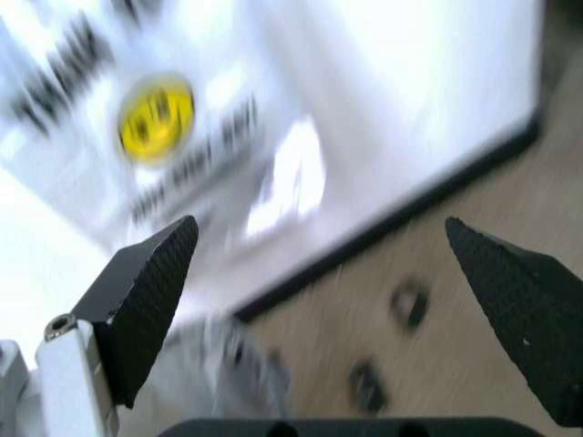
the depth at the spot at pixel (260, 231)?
16.4 inches
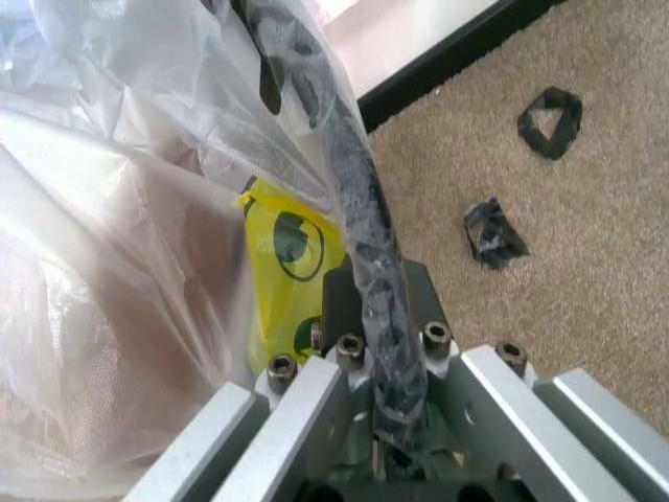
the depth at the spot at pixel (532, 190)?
14.8 inches
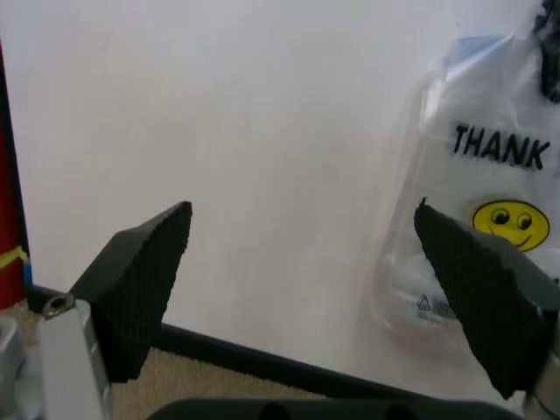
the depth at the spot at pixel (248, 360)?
22.4 inches
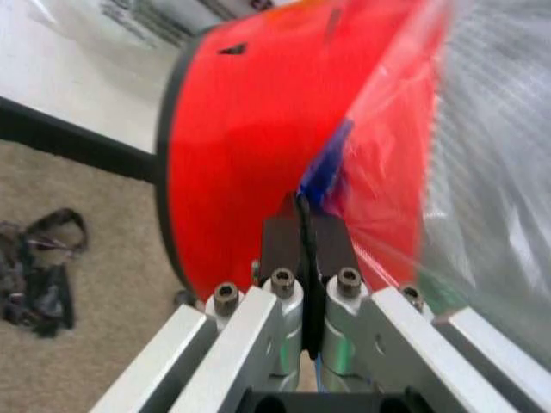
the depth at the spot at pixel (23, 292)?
11.8 inches
